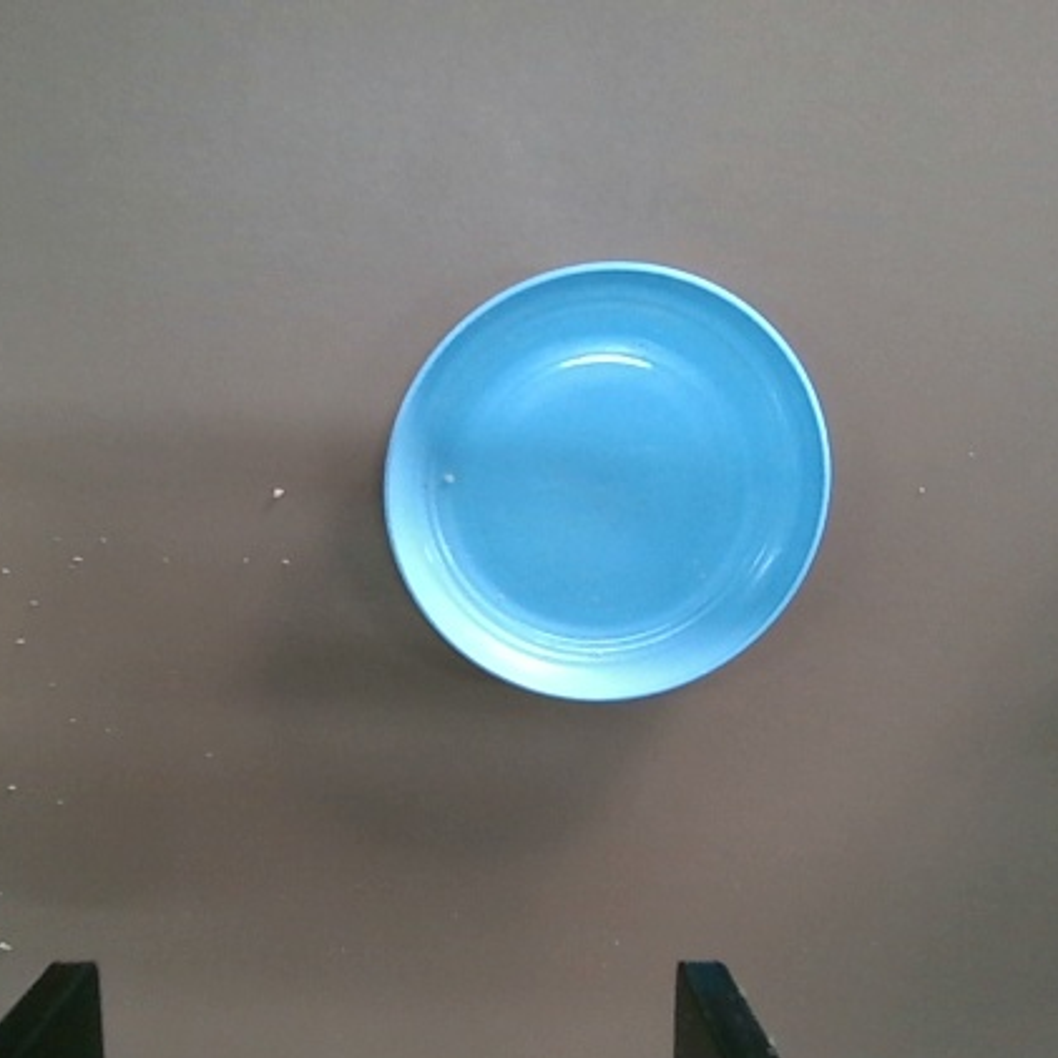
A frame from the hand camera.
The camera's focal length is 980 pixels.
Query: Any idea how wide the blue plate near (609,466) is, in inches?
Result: 7.8 inches.
